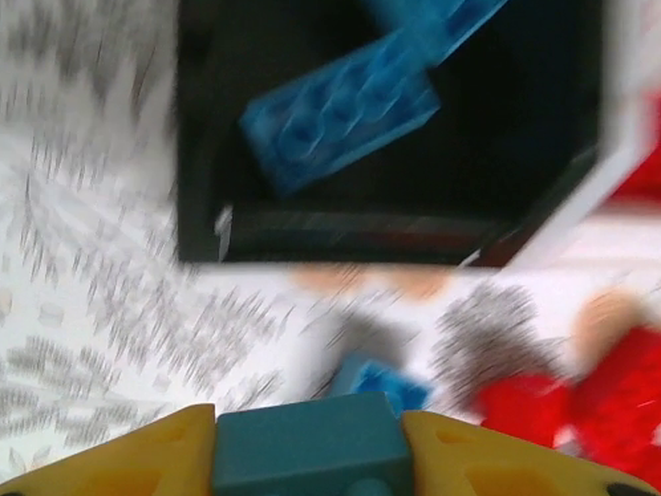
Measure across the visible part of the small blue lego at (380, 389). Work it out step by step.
Actual size: about 3.6 cm
Endpoints: (339, 372), (422, 407)
Apparent size = sqrt((422 - 339)^2 + (407 - 372)^2) = 90 px
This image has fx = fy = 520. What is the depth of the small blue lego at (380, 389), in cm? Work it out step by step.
Depth = focal length * actual size / apparent size = 520 * 3.6 / 90 = 20.8 cm
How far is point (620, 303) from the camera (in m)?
0.25
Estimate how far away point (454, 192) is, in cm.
20.1
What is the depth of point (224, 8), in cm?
19.1
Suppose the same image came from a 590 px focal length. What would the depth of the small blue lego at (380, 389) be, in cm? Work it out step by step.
Depth = focal length * actual size / apparent size = 590 * 3.6 / 90 = 23.6 cm
